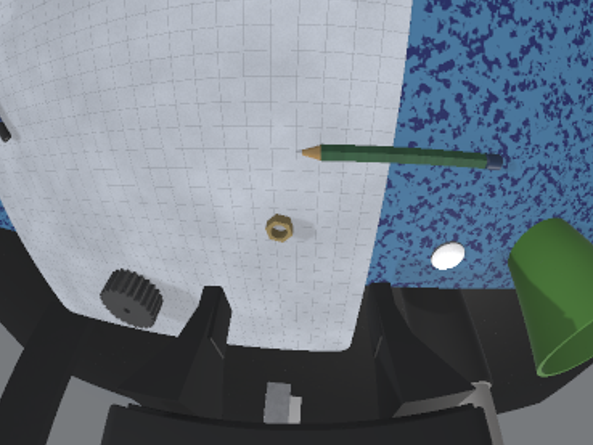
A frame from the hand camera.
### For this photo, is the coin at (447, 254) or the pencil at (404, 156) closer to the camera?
The pencil.

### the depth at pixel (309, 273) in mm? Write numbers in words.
One hundred eighty-six millimetres.

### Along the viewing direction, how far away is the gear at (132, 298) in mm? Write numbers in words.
One hundred eighty-eight millimetres.

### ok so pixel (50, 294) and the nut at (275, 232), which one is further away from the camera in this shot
Pixel (50, 294).

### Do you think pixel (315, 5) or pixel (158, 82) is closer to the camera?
Pixel (315, 5).

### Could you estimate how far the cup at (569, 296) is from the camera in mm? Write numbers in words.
One hundred four millimetres.

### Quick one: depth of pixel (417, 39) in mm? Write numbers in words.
One hundred millimetres.

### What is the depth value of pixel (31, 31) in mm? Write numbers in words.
Ninety-seven millimetres.

